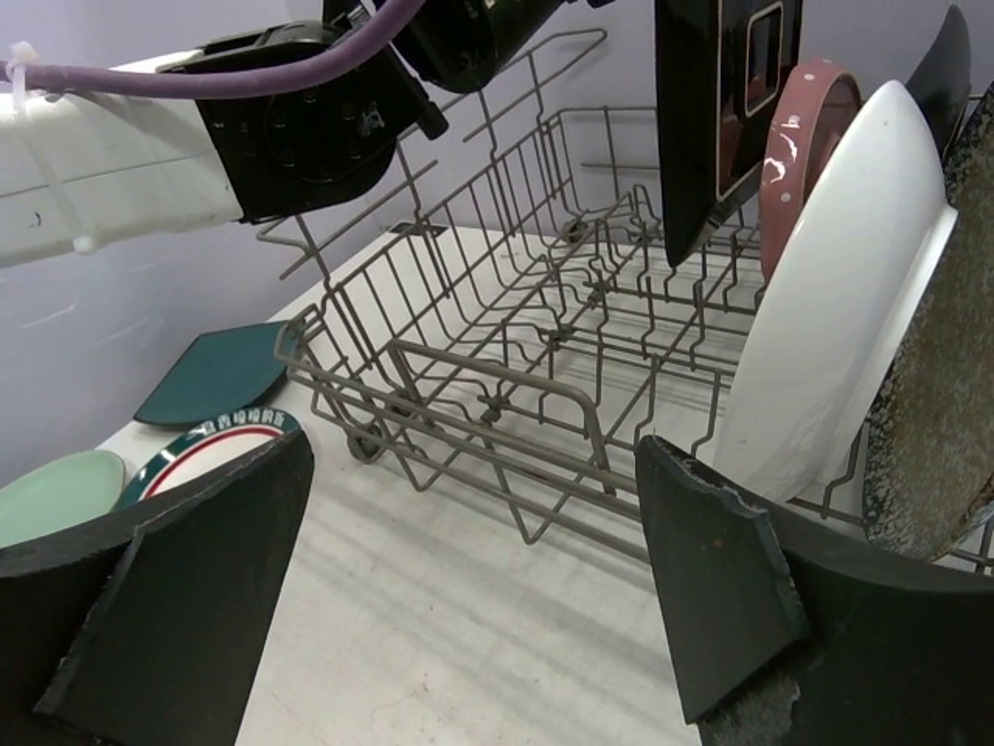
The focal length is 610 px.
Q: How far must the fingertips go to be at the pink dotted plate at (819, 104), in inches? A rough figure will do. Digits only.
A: 16
